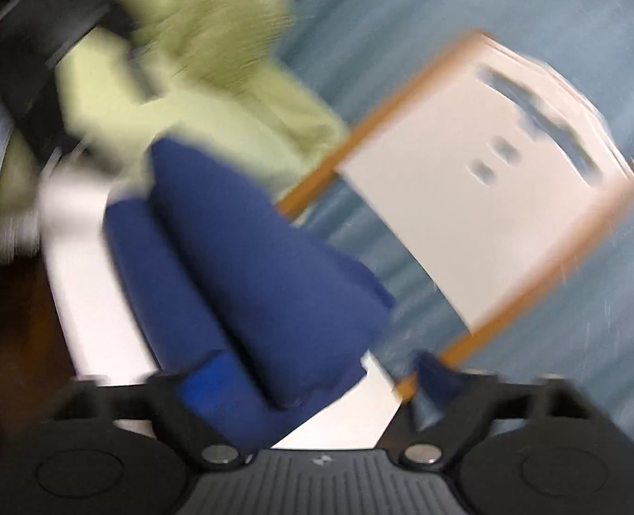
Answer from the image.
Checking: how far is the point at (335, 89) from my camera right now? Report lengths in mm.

1238 mm

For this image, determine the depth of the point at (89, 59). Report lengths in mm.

433 mm

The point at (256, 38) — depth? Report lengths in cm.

80.4 cm

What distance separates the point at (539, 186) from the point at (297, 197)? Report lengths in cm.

33.1 cm

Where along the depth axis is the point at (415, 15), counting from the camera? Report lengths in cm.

104.6 cm

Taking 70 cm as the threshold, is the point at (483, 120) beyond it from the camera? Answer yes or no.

no

